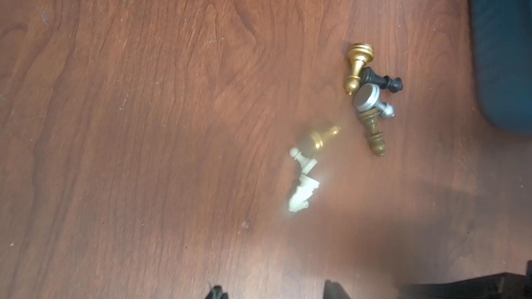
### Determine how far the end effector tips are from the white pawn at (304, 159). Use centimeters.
12.0 cm, roughly.

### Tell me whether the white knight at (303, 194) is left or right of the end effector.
Right for the white knight at (303, 194).

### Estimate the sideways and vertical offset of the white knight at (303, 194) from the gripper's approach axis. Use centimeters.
It's 2.0 cm right and 2.6 cm down in the gripper's frame.

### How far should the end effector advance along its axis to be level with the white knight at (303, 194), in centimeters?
About 9.9 cm.

